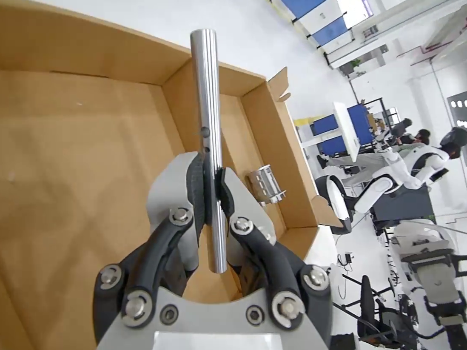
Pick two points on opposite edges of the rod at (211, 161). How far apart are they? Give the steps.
Physical size ≈ 15.2 cm
Opposite edges: (202, 29), (220, 273)
Size in pixels = √((220 - 202)² + (273 - 29)²) = 245 px
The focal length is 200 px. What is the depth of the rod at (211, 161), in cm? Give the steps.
Distance from the camera = focal length × physical size / size in pixels = 200 × 15.2 / 245 = 12.4 cm
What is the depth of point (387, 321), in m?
1.817
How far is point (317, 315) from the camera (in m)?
0.060
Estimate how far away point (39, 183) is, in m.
0.151
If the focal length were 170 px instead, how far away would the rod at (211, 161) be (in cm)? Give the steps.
Distance from the camera = focal length × physical size / size in pixels = 170 × 15.2 / 245 = 10.5 cm
